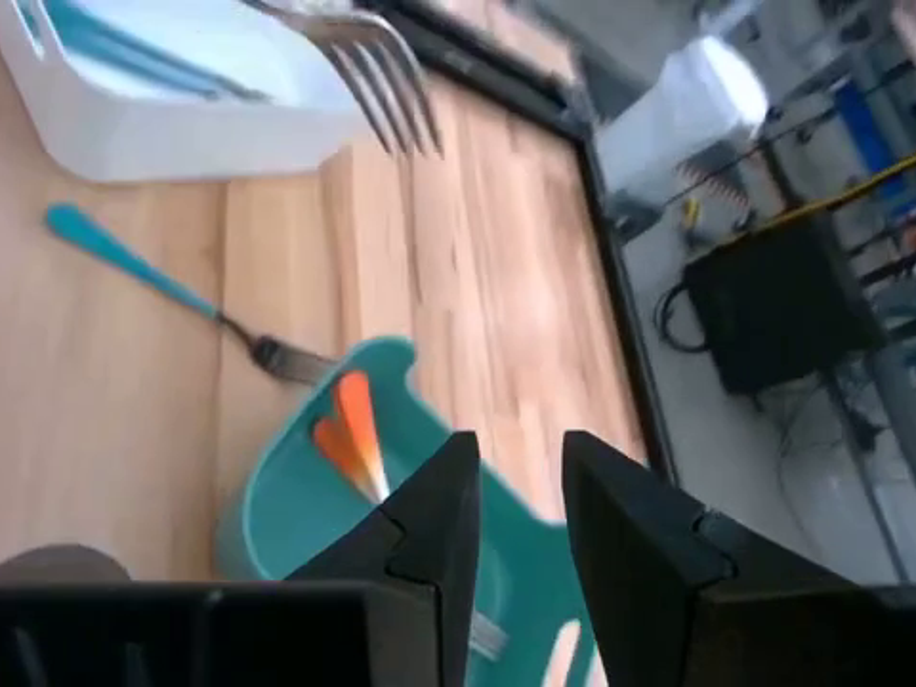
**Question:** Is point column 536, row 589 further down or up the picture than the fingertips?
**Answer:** In the picture, point column 536, row 589 appears further down.

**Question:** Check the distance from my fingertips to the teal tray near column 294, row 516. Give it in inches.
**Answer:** 10 inches away.

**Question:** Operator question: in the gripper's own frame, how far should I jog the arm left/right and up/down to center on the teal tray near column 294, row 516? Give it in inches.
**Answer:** The alignment correction needed for the teal tray near column 294, row 516 in the gripper's own frame is 4 inches to the left and 6 inches down.

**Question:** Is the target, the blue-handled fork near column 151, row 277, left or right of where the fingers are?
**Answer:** Easy: left.

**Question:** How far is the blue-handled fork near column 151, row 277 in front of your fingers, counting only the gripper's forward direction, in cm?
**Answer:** Something like 23 centimetres.

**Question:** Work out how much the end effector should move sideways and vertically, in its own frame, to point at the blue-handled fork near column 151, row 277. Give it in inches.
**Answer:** Shift 7 inches to the left and 1 inch down.

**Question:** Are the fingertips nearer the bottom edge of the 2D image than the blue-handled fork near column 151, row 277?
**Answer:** Yes.

